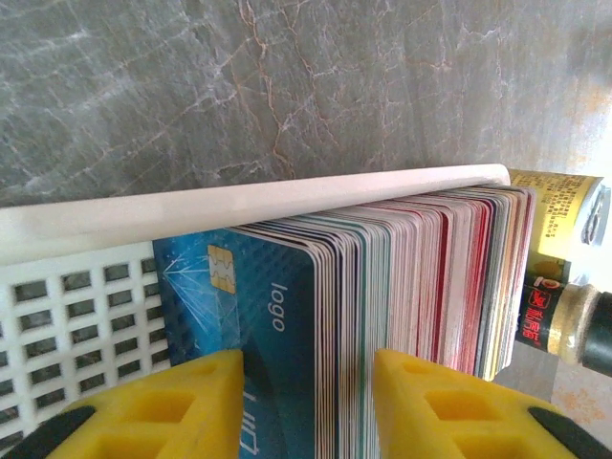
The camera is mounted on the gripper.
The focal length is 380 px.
[INFO] the credit cards at 411,277 distance along gripper axis (cm): 1.5
[INFO] EE-frame delta to the blue chip card at 249,287 (cm): left 1.4, up 2.4, back 0.0
[INFO] distance, fingertips to the long white slotted tray at 239,197 (cm): 4.7
[INFO] jaw alignment to the credit cards at 411,277 (cm): right 2.7, up 1.7
[INFO] the small dark-capped bottle at 560,316 left/right of gripper: right
[INFO] distance camera to the small dark-capped bottle at 560,316 (cm): 16.8
